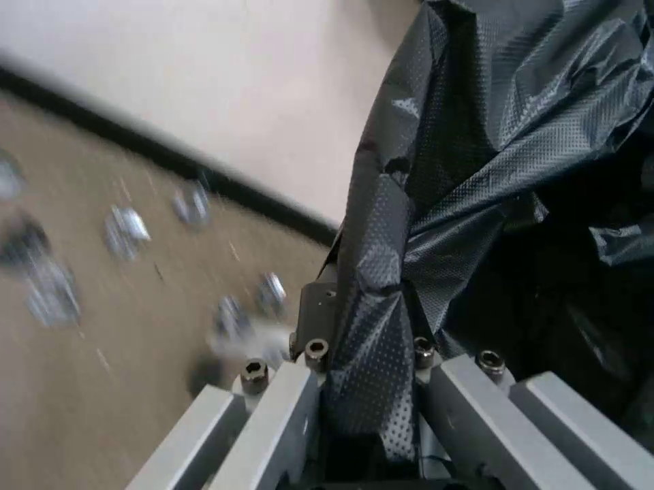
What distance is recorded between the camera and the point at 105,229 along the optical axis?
0.480m

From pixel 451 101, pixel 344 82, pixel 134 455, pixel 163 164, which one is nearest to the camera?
pixel 451 101

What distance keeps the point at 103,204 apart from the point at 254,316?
0.853 feet

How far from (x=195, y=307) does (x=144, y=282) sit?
2.99 inches

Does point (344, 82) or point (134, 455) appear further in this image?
point (344, 82)

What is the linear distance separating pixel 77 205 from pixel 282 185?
308 mm

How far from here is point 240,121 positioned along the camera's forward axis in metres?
0.513

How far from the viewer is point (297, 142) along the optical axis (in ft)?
1.760

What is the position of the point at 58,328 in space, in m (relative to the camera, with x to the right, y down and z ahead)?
(-0.331, 0.074, 0.406)

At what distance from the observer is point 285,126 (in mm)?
517

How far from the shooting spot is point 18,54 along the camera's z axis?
443 millimetres

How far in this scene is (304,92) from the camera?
47.9 centimetres

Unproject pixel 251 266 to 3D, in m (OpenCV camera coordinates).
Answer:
(-0.131, 0.024, 0.587)

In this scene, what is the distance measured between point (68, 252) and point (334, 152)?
15.59 inches

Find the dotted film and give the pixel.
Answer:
(476, 170)

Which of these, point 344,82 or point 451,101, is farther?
point 344,82

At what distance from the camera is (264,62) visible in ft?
1.481

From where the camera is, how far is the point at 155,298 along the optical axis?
18.93 inches
